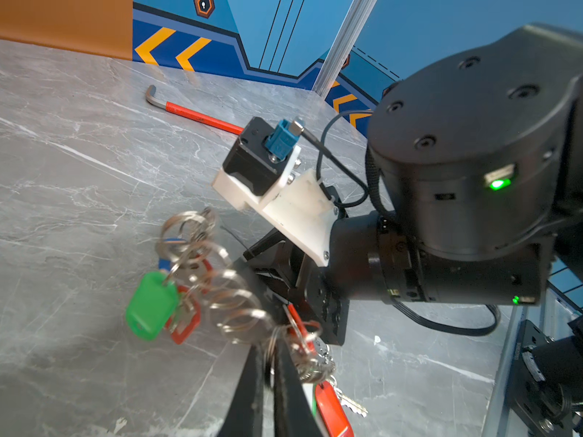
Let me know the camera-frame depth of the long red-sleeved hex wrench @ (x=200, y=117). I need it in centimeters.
39.4 cm
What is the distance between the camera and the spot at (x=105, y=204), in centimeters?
23.3 cm
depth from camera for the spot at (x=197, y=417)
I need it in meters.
0.170 m
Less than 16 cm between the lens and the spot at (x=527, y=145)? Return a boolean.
true
